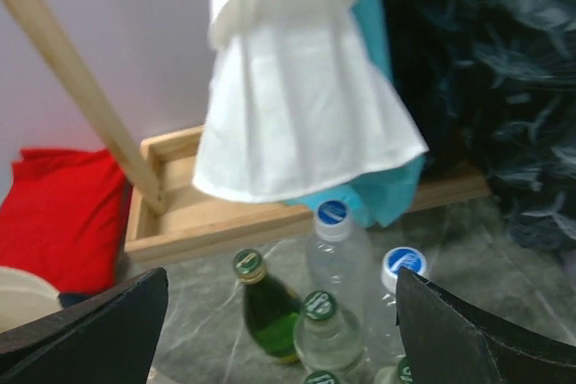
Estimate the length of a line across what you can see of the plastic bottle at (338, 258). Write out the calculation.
Physical size ≈ 6.1 cm
Endpoints: (306, 252), (372, 265)
Size in pixels = √((372 − 306)² + (265 − 252)²) = 67 px
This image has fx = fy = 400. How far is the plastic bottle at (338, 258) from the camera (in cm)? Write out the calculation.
Distance from the camera = focal length × physical size ÷ size in pixels = 400 × 6.1 ÷ 67 = 36.4 cm
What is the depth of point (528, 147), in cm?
40.6
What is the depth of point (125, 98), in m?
0.634
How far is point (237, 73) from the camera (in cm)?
20.8
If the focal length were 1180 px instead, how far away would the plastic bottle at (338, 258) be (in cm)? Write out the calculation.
Distance from the camera = focal length × physical size ÷ size in pixels = 1180 × 6.1 ÷ 67 = 107.4 cm
